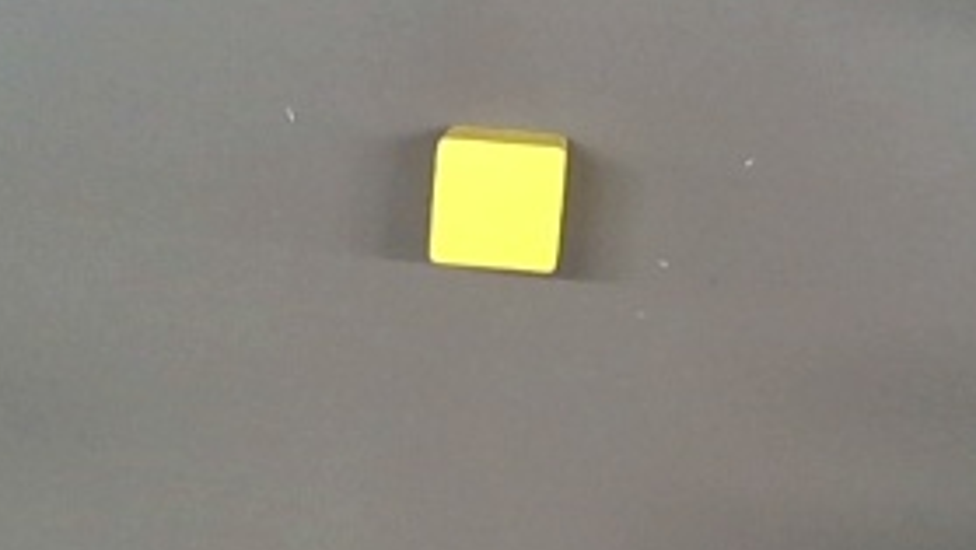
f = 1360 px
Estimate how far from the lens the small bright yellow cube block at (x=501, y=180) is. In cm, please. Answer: 52.0
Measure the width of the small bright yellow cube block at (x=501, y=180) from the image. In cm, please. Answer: 4.8
